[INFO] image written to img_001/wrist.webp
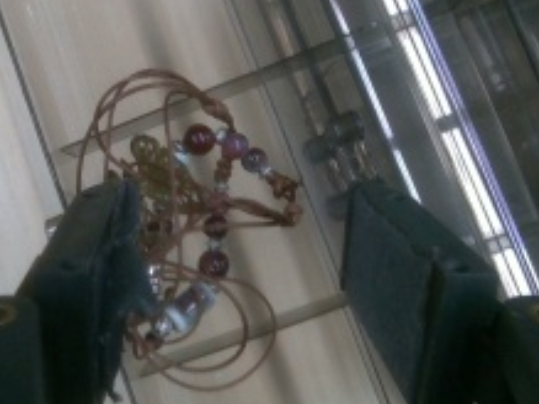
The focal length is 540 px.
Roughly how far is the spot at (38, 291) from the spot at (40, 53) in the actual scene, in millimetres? 194 millimeters.
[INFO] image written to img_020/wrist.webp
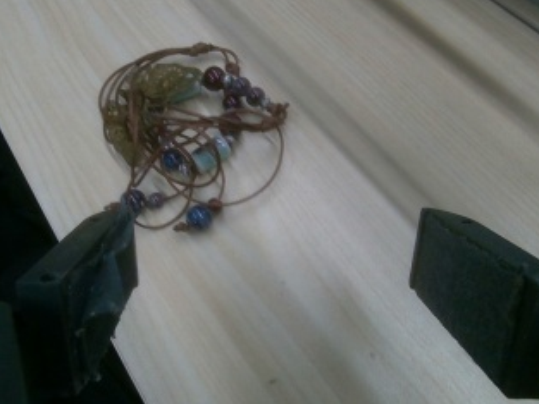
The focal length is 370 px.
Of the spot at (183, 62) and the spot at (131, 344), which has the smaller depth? The spot at (131, 344).
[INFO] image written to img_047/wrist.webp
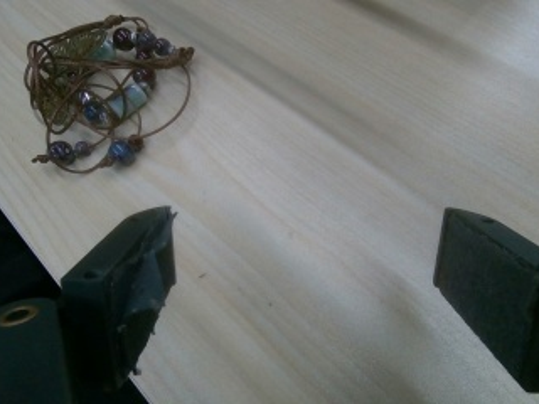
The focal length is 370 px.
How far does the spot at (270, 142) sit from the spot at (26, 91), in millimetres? 123 millimeters.
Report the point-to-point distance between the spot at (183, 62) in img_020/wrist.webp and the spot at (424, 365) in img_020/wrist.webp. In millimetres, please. 156 millimeters.
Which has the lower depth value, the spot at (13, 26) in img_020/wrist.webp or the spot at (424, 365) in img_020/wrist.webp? The spot at (424, 365) in img_020/wrist.webp.
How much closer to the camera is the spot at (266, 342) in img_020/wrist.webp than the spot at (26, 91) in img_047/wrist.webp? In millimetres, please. 47 millimeters.
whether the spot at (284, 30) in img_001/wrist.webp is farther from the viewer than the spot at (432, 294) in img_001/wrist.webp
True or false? True.
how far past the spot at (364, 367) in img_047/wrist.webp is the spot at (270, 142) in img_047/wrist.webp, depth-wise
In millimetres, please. 35 millimeters.
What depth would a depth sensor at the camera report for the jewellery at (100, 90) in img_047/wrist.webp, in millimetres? 167 millimeters.
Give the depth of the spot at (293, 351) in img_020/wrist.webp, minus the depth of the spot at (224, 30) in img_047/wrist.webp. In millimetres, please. -52 millimeters.
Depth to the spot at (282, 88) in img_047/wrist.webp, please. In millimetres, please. 161 millimeters.
